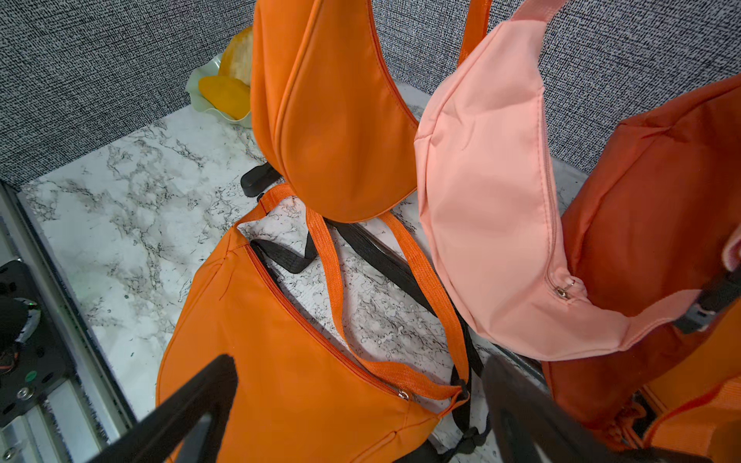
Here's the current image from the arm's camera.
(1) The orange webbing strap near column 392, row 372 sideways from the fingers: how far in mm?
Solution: 34 millimeters right.
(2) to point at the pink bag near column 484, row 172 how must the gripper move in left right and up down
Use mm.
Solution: 101 millimeters right and 29 millimeters up, then it's aligned.
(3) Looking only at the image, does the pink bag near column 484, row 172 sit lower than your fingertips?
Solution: No.
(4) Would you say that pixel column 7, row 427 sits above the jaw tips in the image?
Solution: No.
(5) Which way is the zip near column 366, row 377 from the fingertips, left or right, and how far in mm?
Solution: Approximately 5 millimeters right.
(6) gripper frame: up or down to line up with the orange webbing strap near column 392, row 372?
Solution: In the gripper's own frame, the vertical direction toward the orange webbing strap near column 392, row 372 is down.
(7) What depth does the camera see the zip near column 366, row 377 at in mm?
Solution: The depth is 289 millimeters.
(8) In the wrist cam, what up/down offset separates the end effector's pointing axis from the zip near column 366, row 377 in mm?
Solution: That's 183 millimeters down, gripper frame.
